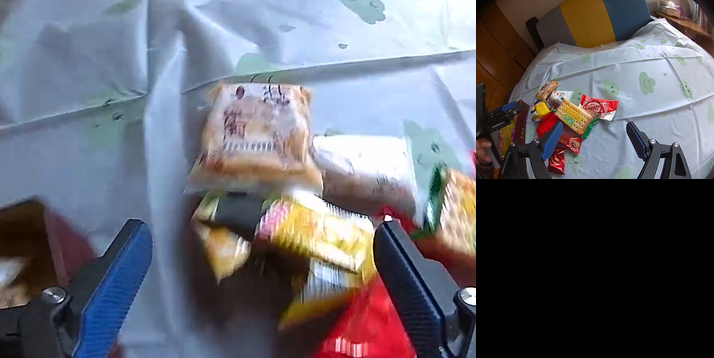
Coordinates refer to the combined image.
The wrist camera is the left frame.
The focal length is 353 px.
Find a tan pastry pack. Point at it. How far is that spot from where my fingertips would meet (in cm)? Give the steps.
Where the fingertips would meet: pixel (261, 219), depth ~ 13.1 cm
Tan pastry pack: pixel (256, 137), depth ~ 20.2 cm
Forward = object depth - fingertip depth = 20.2 - 13.1 = 7.1 cm
Right of the fingertips ~ -0.3 cm
Down from the fingertips ~ -2.9 cm
Straight-line distance = sqrt(forward**2 + right**2 + down**2) = sqrt(7.1**2 + (-0.3)**2 + (-2.9)**2) = 7.7 cm
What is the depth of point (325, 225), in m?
0.173
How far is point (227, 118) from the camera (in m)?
0.210
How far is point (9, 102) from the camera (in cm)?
25.2
